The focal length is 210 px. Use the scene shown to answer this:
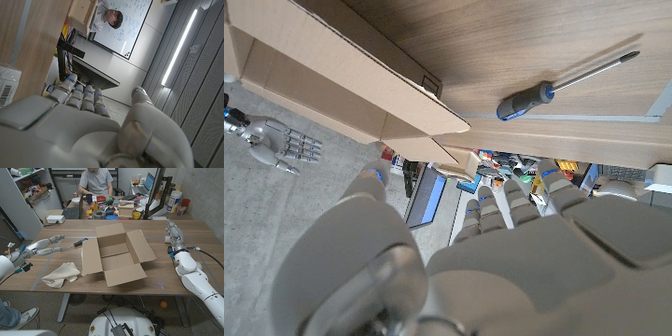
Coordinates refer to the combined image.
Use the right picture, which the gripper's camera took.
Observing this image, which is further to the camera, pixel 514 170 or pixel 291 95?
pixel 514 170

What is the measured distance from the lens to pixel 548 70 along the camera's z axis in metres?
0.307

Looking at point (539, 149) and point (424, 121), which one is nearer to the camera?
point (424, 121)

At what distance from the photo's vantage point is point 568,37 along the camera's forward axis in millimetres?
250

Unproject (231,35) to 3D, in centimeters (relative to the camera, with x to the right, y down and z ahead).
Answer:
(-24.7, -13.8, 22.8)

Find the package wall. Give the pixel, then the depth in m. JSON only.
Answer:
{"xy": [323, 69], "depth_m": 0.250}

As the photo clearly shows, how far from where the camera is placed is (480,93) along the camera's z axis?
41.3 centimetres

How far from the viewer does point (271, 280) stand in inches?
38.78

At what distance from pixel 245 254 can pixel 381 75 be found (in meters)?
1.188

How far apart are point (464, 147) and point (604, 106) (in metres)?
0.576

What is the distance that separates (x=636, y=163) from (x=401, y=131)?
56.7 cm

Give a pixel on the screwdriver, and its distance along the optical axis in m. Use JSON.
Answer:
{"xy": [561, 89], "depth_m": 0.314}

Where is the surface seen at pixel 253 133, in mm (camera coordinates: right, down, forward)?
(-503, -83, 509)

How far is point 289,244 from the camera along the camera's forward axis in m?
1.044

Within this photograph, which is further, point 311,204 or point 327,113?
point 311,204

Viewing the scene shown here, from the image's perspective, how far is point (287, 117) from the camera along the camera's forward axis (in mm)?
995

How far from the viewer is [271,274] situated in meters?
0.986

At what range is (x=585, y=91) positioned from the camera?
0.327 m

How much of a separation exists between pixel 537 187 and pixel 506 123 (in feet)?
1.448
